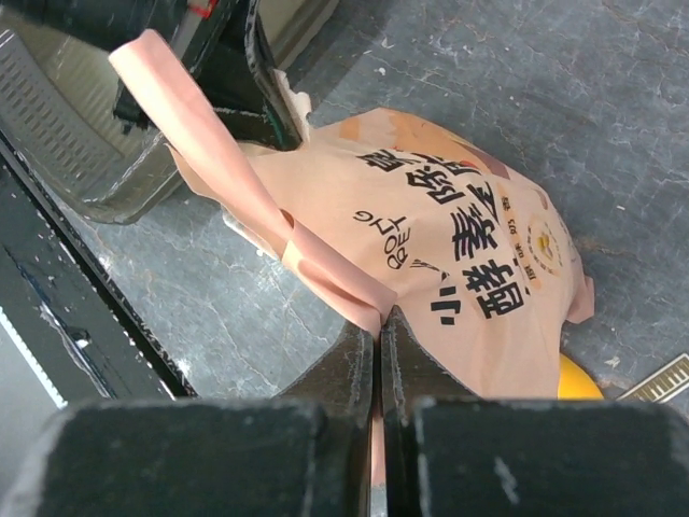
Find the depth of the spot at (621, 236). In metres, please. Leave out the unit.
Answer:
0.348
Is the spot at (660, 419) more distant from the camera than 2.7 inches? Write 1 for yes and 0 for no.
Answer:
0
